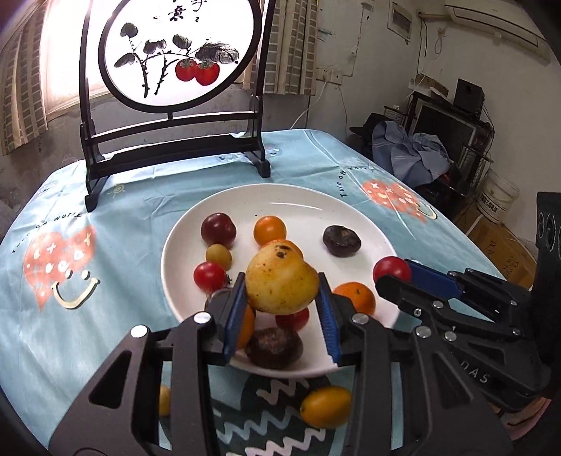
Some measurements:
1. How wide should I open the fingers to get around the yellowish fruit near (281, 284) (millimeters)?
36 mm
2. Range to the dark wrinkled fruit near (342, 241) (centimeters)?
24.6 cm
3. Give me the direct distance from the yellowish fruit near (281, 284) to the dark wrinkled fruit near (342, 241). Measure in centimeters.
16.5 cm
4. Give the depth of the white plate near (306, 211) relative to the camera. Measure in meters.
0.307 m
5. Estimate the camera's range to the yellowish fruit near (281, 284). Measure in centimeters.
9.8 cm
